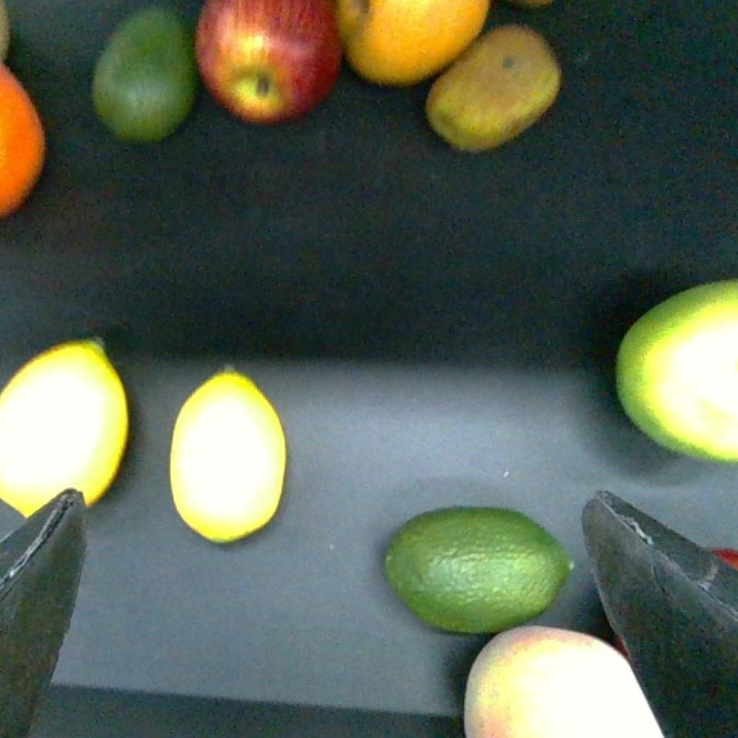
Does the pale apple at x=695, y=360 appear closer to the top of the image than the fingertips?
yes
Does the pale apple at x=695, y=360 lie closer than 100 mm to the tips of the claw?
no
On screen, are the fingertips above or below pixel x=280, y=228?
below
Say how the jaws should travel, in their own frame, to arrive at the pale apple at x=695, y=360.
177 mm right, 60 mm down, 163 mm forward
